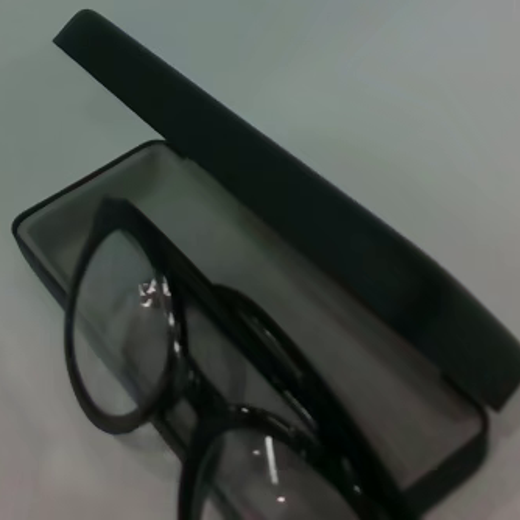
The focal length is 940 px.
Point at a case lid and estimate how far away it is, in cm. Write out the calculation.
Location: (92, 41)
Edges: (77, 13), (517, 383)
Apparent span = sqrt((517 - 77)^2 + (383 - 13)^2) = 575 px
Physical span: about 16.7 cm
Depth = focal length * physical span / apparent span = 940 * 16.7 / 575 = 27.3 cm
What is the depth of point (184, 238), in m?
0.322
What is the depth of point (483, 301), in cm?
29.5
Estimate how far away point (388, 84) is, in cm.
38.1
